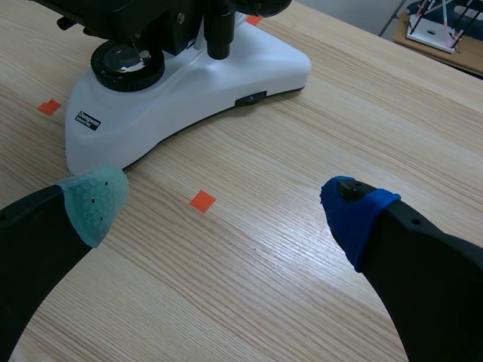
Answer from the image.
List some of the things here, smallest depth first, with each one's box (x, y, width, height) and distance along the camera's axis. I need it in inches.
1. white and black microscope: [35, 0, 276, 174]; 10.9 in
2. orange tape square: [189, 191, 27, 22]; 11.8 in
3. orange tape square: [38, 100, 23, 15]; 13.3 in
4. orange tape square: [246, 16, 17, 10]; 17.7 in

